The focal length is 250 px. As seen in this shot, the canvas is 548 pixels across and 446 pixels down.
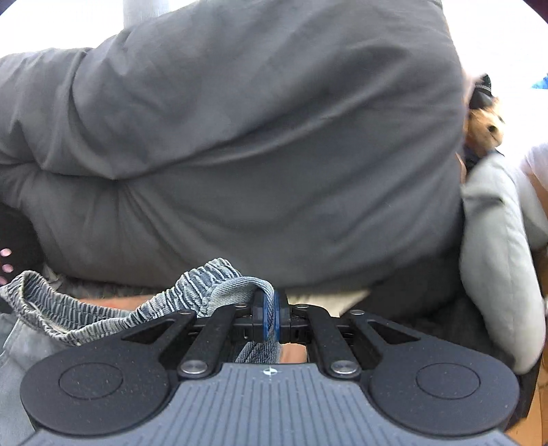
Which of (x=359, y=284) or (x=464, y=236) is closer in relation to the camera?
(x=464, y=236)

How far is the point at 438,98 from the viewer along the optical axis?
0.652 feet

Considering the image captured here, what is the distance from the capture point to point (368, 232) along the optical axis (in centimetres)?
25.8

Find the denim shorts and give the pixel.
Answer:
(103, 309)

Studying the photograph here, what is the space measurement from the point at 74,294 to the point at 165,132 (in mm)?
339

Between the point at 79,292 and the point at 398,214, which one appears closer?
the point at 398,214

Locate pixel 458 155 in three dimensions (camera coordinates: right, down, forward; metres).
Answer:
(0.227, -0.093, 0.237)

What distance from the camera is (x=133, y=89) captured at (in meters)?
0.220

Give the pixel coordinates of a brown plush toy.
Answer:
[486, 127]

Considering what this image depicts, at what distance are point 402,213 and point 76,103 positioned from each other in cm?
41.4

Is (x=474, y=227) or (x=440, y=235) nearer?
(x=474, y=227)

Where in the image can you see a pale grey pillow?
(497, 257)

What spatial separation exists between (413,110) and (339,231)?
153 millimetres

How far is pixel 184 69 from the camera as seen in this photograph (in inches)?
8.57

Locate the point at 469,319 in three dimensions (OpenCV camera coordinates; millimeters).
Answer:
(214, 95, 199)

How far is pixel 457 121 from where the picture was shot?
219 millimetres

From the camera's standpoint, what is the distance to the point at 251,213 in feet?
0.912

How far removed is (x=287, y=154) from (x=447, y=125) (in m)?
0.189

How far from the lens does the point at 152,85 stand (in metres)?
0.221

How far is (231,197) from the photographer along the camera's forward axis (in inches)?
10.74
